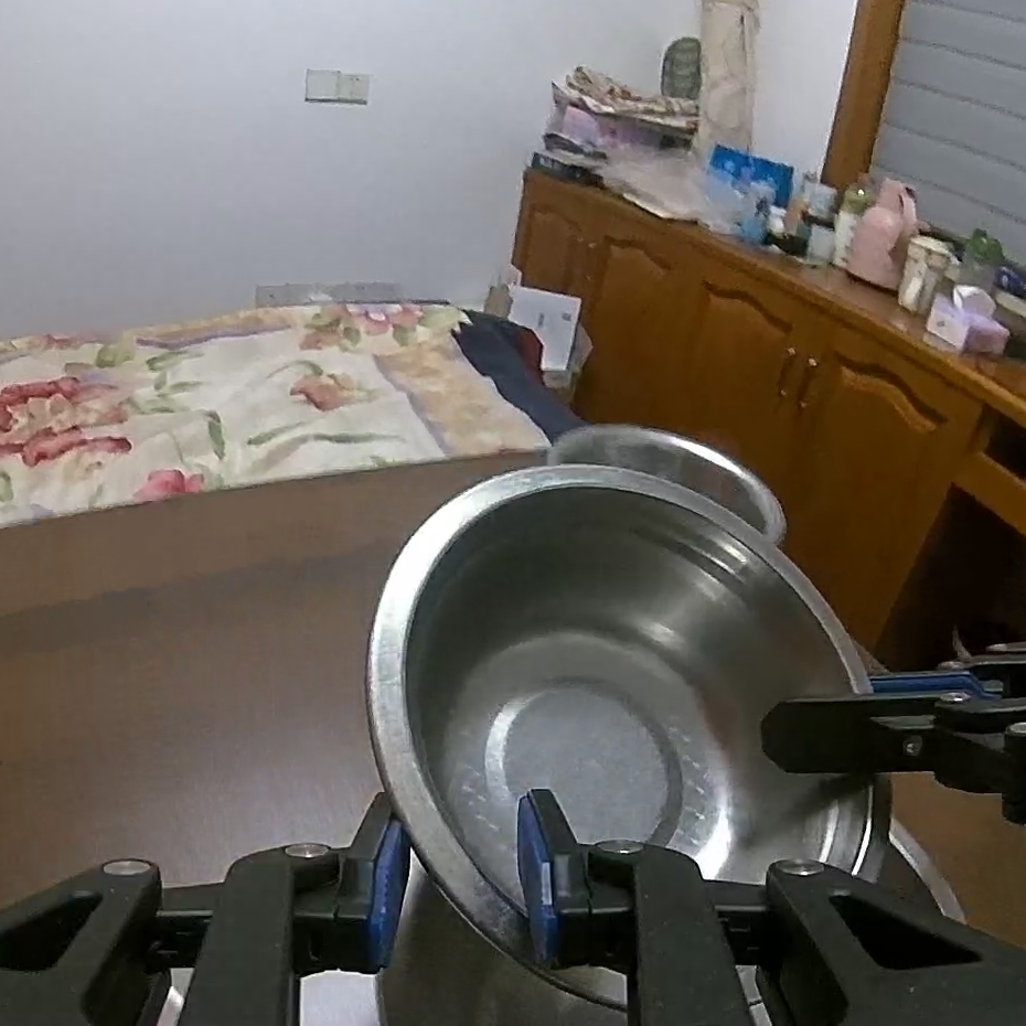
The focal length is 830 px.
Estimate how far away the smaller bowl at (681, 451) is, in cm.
47.3
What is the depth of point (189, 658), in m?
0.33
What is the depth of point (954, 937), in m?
0.07
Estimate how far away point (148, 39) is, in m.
1.48
